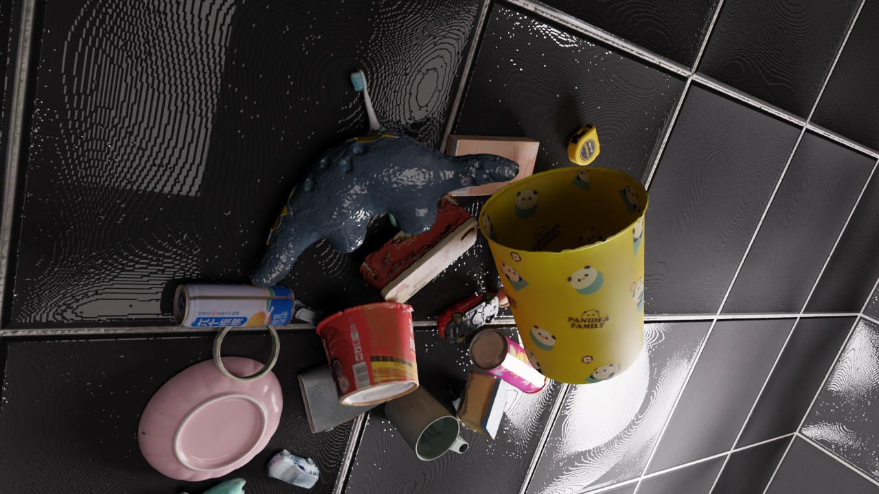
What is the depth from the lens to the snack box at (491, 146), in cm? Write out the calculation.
Edge pixels: (444, 151), (537, 154)
Actual size across the line of sight ≈ 13.7 cm
Size in the image = √((537 − 444)² + (154 − 151)²) = 93 px
Focal length ≈ 630 px
Depth = focal length × actual size ÷ size in the image = 630 × 13.7 ÷ 93 = 92.8 cm
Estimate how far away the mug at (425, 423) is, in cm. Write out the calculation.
Edge pixels: (413, 390), (461, 453)
Actual size across the line of sight ≈ 13.0 cm
Size in the image = √((461 − 413)² + (453 − 390)²) = 79 px
Depth = focal length × actual size ÷ size in the image = 630 × 13.0 ÷ 79 = 103.7 cm
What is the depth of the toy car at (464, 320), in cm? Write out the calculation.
Edge pixels: (440, 336), (496, 295)
Actual size across the line of sight ≈ 11.4 cm
Size in the image = √((496 − 440)² + (336 − 295)²) = 69 px
Depth = focal length × actual size ÷ size in the image = 630 × 11.4 ÷ 69 = 104.1 cm
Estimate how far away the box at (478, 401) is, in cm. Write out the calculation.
Edge pixels: (492, 376), (473, 431)
Actual size across the line of sight ≈ 9.8 cm
Size in the image = √((492 − 473)² + (431 − 376)²) = 58 px
Depth = focal length × actual size ÷ size in the image = 630 × 9.8 ÷ 58 = 106.4 cm
